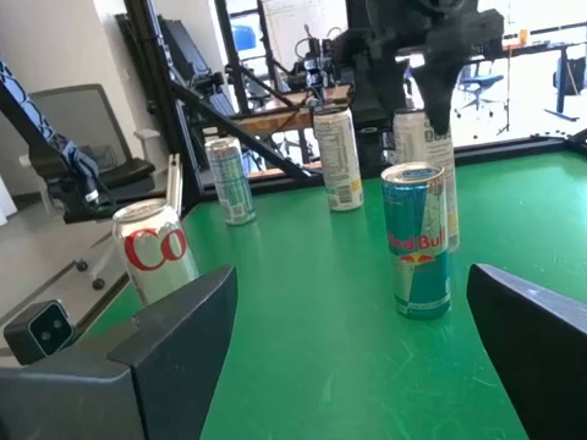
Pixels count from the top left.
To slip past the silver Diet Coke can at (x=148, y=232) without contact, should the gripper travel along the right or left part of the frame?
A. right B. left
A
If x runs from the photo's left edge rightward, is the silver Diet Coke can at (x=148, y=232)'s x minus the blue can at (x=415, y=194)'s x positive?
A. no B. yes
A
